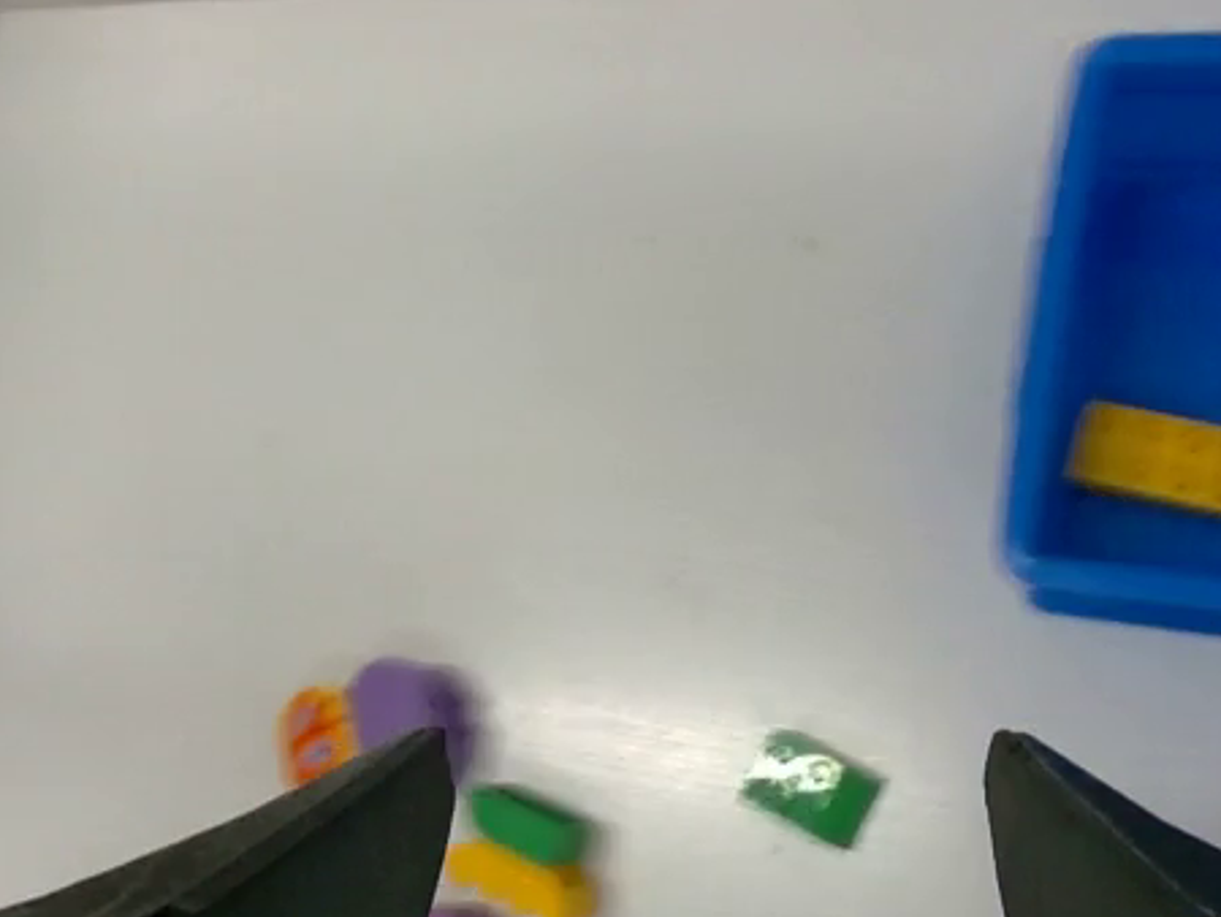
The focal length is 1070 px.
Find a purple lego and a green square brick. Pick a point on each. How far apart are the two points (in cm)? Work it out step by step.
Purple lego: at (397, 695), depth ≈ 47.3 cm
Green square brick: at (801, 782), depth ≈ 43.0 cm
Gap across the image ≈ 18.1 cm
Depth gap = 47.3 - 43.0 = 4.3 cm
Distance = sqrt(gap across the image^2 + depth gap^2) = sqrt(18.1^2 + 4.3^2) = 18.6 cm
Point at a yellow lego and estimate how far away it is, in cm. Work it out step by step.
Position in the image: (1127, 451)
Opposite edges: (1156, 499), (1173, 417)
Apparent span = sqrt((1173 - 1156)^2 + (499 - 417)^2) = 84 px
True span ≈ 3.3 cm
Distance = focal length * true span / apparent span = 1070 * 3.3 / 84 = 42.0 cm
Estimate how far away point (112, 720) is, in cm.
55.7
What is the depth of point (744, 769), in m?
0.455
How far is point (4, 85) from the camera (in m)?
0.656
